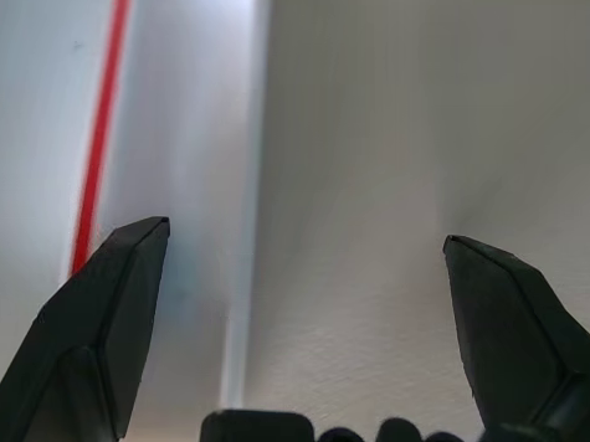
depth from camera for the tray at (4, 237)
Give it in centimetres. approx. 12cm
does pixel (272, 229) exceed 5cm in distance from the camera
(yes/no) yes
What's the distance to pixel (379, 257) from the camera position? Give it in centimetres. approx. 13cm
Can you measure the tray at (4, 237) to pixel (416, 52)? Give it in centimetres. approx. 12cm
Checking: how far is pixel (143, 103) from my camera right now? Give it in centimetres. approx. 13cm
